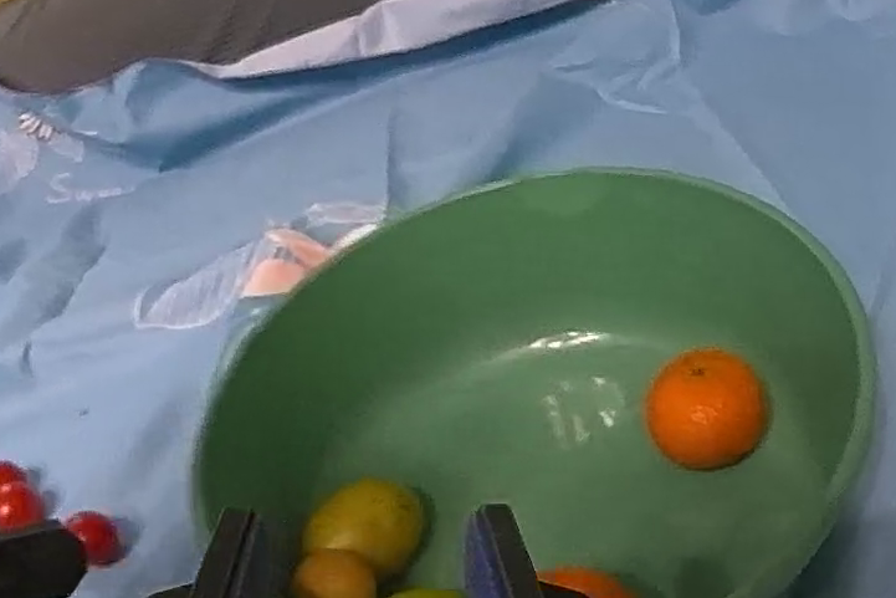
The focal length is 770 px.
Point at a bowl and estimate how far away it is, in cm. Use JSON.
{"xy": [476, 354], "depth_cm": 31.0}
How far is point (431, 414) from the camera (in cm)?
30.7
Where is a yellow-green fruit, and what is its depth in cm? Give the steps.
Pixel: (373, 522)
Endpoints: (318, 507), (421, 541)
Size in the image = √((421 - 318)² + (541 - 507)²) = 108 px
Actual size ≈ 3.7 cm
Depth = focal length · actual size / size in the image = 770 · 3.7 / 108 = 26.4 cm
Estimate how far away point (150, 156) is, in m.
0.663
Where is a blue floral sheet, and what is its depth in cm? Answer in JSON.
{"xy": [876, 18], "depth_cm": 45.2}
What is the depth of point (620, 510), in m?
0.248
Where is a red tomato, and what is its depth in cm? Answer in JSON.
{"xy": [103, 551], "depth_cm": 31.4}
